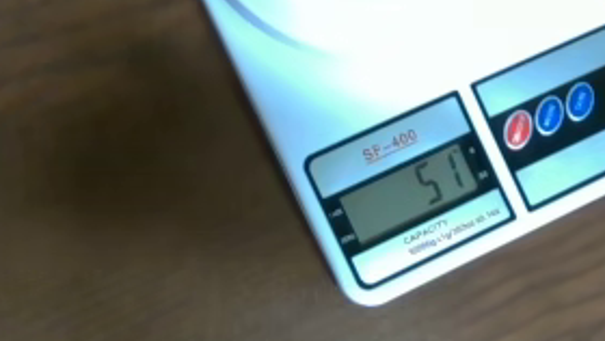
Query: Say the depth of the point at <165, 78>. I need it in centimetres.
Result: 29.7
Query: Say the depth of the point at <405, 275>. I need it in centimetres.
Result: 26.2
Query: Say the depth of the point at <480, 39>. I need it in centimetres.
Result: 28.0
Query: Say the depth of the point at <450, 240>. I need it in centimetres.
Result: 26.6
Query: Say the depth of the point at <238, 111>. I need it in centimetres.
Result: 29.4
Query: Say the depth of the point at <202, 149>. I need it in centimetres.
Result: 28.9
